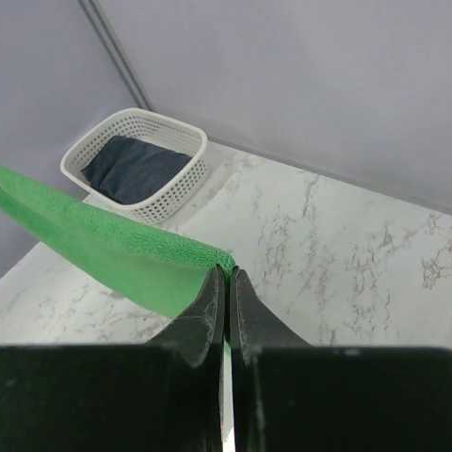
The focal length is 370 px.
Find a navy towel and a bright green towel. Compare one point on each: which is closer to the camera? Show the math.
Navy towel: at (129, 169), depth ~ 86.2 cm
Bright green towel: at (156, 267), depth ~ 18.1 cm
Depths: 18.1 < 86.2
Closer: bright green towel
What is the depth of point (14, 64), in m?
0.73
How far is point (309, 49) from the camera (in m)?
0.53
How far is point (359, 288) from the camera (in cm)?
54.5
